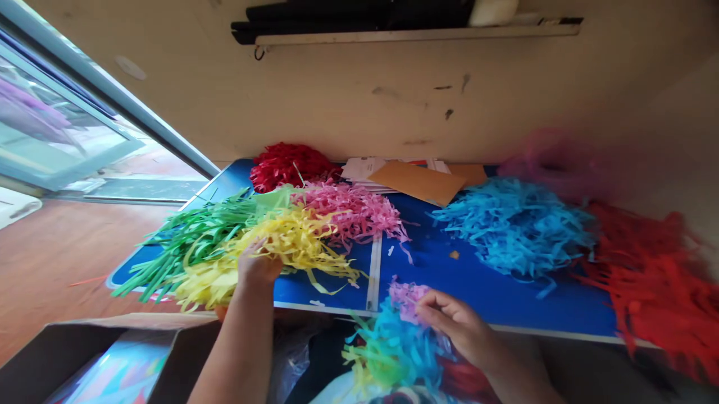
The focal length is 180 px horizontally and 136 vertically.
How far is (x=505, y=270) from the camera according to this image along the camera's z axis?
1.192 ft

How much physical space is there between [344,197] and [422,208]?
8.74 inches

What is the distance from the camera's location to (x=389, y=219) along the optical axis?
436mm

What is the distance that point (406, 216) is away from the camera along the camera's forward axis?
49.1 centimetres

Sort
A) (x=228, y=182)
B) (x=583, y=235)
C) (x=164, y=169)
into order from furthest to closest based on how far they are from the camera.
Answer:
1. (x=164, y=169)
2. (x=228, y=182)
3. (x=583, y=235)

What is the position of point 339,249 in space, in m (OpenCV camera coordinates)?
(-0.058, 0.151, 0.421)

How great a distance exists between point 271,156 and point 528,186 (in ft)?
2.416

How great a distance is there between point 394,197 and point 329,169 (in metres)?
0.268

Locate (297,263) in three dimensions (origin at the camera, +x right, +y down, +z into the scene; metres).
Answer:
(-0.123, 0.151, 0.329)

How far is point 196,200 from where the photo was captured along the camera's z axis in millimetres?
557

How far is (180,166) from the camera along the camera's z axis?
1533mm

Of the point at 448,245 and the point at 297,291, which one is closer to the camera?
the point at 297,291

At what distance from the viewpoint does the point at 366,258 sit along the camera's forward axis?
413 mm

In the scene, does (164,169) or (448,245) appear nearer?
(448,245)

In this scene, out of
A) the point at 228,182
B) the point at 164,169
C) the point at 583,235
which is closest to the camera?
the point at 583,235

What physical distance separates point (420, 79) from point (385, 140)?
0.716 ft

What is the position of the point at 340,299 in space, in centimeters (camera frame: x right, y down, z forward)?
(-4.6, 25.9, 35.3)

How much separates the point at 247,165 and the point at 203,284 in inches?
19.97

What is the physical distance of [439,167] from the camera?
602mm

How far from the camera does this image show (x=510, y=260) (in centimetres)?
34.3

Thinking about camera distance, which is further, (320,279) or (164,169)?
(164,169)

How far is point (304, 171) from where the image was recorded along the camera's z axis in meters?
0.578

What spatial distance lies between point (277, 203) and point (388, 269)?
0.321m
